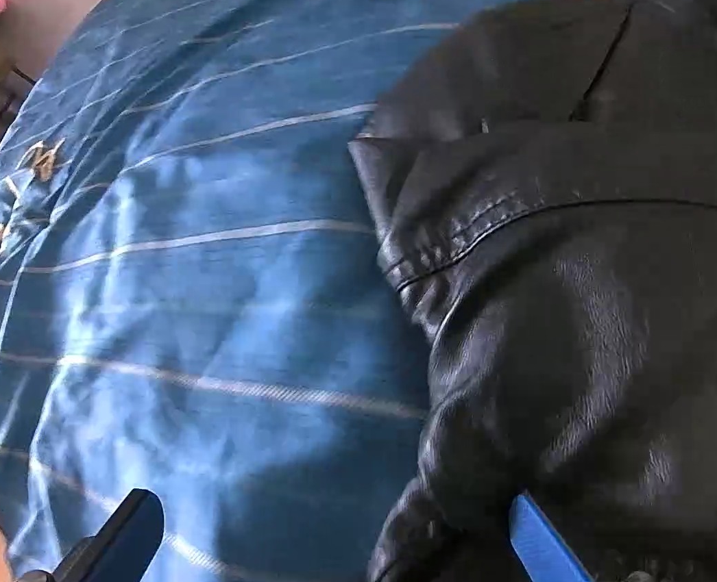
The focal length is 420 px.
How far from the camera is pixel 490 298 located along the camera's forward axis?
0.118m

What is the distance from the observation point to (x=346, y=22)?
243 millimetres

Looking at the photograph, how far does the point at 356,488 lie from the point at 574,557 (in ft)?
0.277

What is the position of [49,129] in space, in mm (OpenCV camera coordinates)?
(-339, -204, 359)

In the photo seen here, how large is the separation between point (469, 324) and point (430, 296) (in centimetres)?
1.7

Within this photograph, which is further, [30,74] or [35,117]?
[30,74]

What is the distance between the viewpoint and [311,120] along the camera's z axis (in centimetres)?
21.0

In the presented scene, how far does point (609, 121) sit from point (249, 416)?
19.5cm

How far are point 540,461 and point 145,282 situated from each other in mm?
201

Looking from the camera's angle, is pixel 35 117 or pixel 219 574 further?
pixel 35 117

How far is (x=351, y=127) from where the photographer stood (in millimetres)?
199

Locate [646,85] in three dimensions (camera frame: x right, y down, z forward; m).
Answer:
(0.134, -0.104, 0.148)

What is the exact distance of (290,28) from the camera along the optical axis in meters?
0.260

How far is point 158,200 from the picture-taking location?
22.8cm

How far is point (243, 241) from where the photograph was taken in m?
0.192

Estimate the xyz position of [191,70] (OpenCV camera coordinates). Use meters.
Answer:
(-0.124, -0.179, 0.281)

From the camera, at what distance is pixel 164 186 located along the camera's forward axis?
231mm

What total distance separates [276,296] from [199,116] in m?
0.156

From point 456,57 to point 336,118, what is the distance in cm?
6.9

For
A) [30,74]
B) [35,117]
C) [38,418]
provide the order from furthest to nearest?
1. [30,74]
2. [35,117]
3. [38,418]

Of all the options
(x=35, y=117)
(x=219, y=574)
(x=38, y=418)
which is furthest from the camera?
(x=35, y=117)

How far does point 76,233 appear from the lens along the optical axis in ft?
0.834

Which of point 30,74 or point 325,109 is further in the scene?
point 30,74
